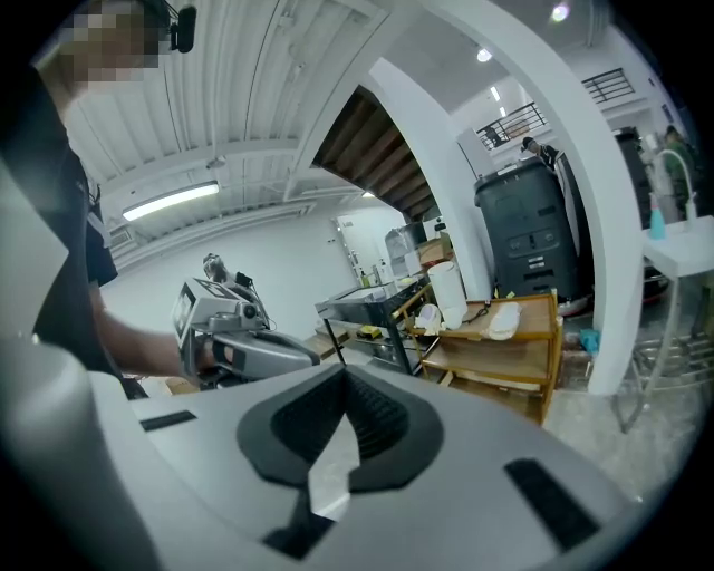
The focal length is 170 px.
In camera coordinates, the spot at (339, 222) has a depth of 388 centimetres.
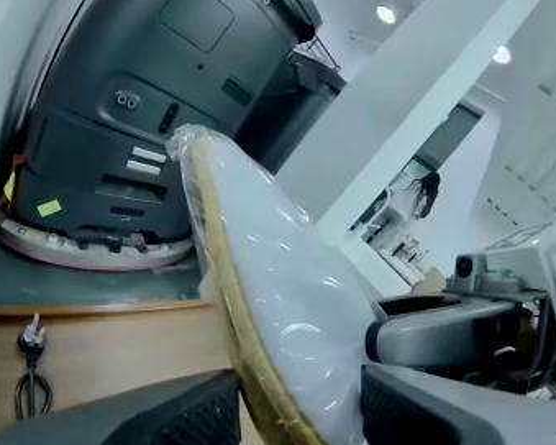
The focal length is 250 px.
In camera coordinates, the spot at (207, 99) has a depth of 66 centimetres.
